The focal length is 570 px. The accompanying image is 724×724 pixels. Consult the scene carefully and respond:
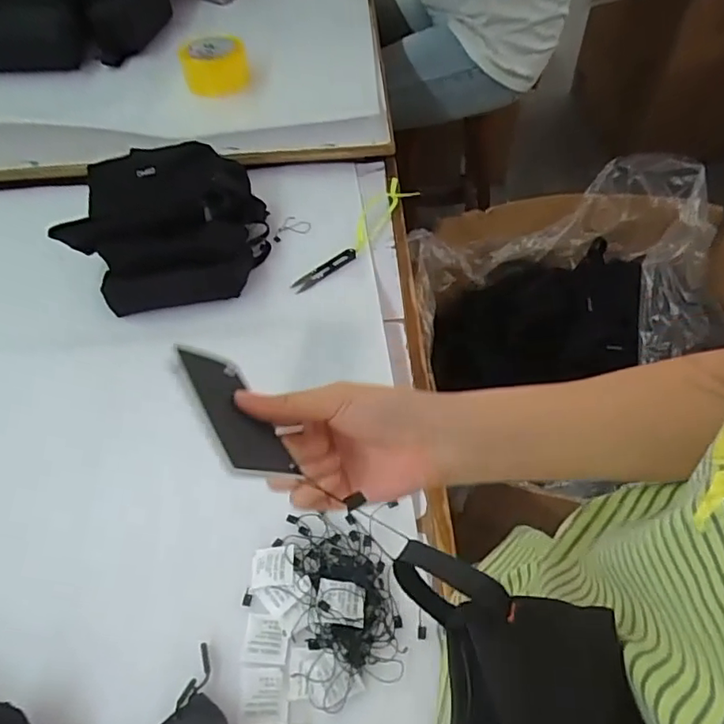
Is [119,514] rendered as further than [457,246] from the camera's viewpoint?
No

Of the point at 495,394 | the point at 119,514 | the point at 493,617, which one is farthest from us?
the point at 119,514

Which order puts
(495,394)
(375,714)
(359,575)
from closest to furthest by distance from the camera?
(495,394) → (375,714) → (359,575)

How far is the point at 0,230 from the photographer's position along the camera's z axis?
0.844m

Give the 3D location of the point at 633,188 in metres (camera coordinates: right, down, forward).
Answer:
(0.533, -0.341, 1.122)

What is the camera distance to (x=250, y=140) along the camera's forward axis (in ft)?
2.824

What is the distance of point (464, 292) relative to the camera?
118.5 cm

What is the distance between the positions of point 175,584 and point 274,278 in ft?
1.325

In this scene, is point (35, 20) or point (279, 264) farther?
point (35, 20)

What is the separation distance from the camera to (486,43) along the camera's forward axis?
1221 mm

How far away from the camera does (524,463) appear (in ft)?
1.105

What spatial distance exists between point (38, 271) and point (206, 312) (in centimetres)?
28.1

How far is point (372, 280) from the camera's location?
30.19 inches

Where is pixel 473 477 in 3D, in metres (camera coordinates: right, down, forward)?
(0.065, 0.067, 0.332)

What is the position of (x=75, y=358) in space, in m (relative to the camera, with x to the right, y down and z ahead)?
(-0.355, -0.004, 0.709)

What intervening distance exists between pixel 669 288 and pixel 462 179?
3.713 feet

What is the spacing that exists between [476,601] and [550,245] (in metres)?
1.055

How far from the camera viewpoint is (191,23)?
3.885 ft

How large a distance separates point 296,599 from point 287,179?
0.605 metres

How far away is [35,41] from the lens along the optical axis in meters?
1.003

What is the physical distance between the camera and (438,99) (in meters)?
1.293

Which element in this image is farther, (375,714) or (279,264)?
(279,264)

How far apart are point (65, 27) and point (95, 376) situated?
0.730 m
